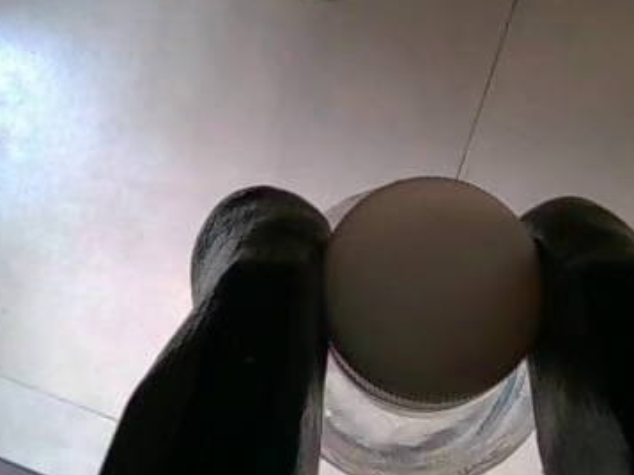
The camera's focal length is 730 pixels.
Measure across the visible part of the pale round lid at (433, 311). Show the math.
Actual span ≈ 3.0 cm
Opposite edges: (433, 178), (433, 404)
Apparent span = 404 - 178 = 226 px
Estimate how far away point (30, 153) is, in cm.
76.8
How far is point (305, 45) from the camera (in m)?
0.687
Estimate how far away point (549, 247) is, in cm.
8.6
